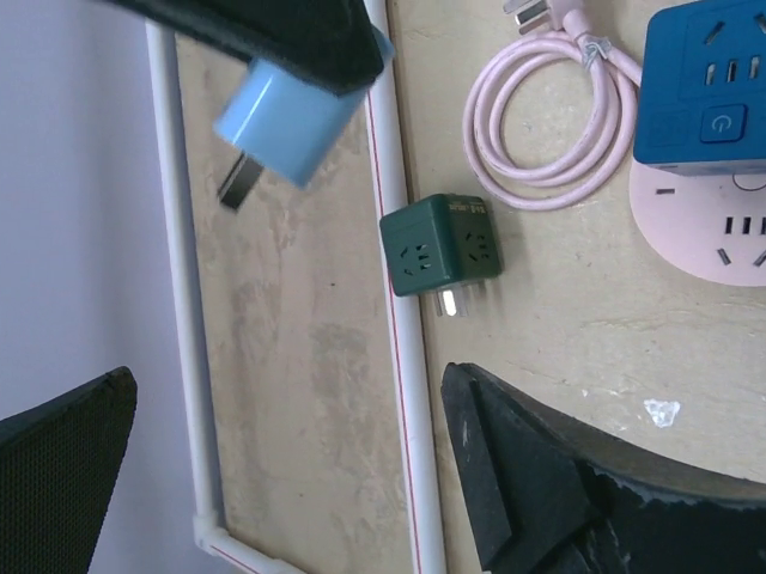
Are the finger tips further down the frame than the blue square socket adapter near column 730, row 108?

Yes

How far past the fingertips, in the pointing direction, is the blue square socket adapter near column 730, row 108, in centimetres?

8.8 cm

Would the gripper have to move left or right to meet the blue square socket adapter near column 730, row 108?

Right

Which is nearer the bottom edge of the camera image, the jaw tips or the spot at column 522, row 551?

The spot at column 522, row 551

